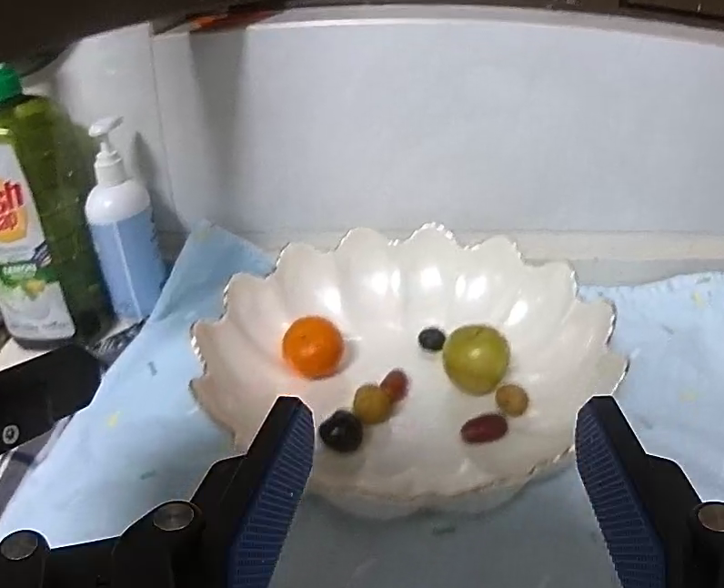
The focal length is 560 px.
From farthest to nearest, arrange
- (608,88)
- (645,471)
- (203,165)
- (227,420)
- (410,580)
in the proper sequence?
(203,165) > (608,88) > (227,420) > (410,580) > (645,471)

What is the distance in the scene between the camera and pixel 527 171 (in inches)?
18.05

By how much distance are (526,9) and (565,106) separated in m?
0.097

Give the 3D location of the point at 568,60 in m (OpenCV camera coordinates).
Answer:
(0.162, -0.188, 0.401)

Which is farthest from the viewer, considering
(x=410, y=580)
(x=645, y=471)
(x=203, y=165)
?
(x=203, y=165)

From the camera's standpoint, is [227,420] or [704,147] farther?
[704,147]

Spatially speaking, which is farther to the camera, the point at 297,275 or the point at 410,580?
the point at 297,275

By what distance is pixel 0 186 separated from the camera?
14.97 inches

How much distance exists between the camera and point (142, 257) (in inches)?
18.35

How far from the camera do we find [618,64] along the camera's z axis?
0.396m

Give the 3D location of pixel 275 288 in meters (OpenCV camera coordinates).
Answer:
(-0.069, -0.004, 0.445)

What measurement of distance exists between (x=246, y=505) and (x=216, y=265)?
1.422ft

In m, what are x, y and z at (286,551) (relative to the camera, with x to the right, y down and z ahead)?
(-0.047, 0.147, 0.298)

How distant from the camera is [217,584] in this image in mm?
72

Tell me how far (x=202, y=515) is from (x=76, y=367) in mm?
80

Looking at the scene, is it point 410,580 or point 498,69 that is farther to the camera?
point 498,69

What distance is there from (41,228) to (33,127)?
0.081m

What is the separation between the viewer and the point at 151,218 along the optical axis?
1.539 feet

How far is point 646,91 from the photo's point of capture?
40.5 centimetres

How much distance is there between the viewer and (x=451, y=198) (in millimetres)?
479

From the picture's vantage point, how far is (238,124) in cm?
45.9

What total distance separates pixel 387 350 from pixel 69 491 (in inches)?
10.36

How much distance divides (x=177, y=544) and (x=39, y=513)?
32.2 cm
